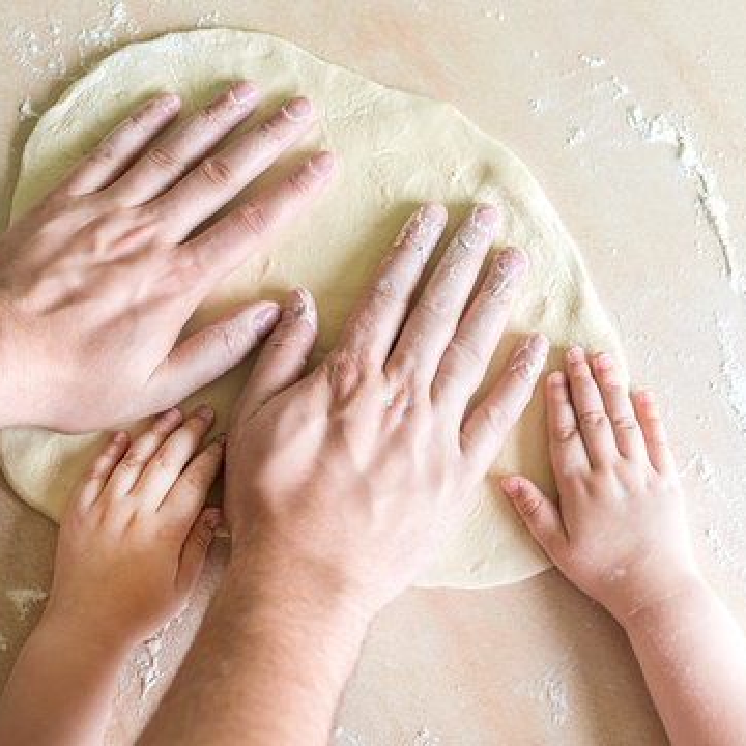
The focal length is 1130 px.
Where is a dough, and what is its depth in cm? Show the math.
Position in the image: (334, 247)
Opposite edges: (85, 79), (539, 390)
Span in the image = sqrt((539 - 85)^2 + (390 - 79)^2) = 550 px
Actual span: about 24.5 cm
Depth = focal length * actual span / span in the image = 1130 * 24.5 / 550 = 50.3 cm
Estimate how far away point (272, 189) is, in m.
0.49
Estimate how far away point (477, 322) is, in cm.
48.3
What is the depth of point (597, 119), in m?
0.53
